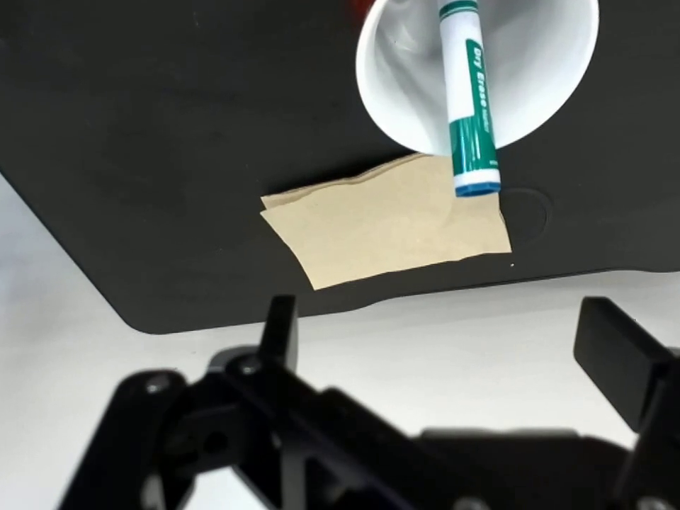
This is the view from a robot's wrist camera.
which farther the marker at [469, 93] or pixel [358, 408] ... the marker at [469, 93]
dist the marker at [469, 93] to pixel [575, 179] ... 192 mm
range pixel [193, 48] to pixel [619, 439] ... 473 mm
pixel [619, 439] observed depth ... 470 mm
range pixel [551, 451] to pixel [91, 398] ... 630 mm
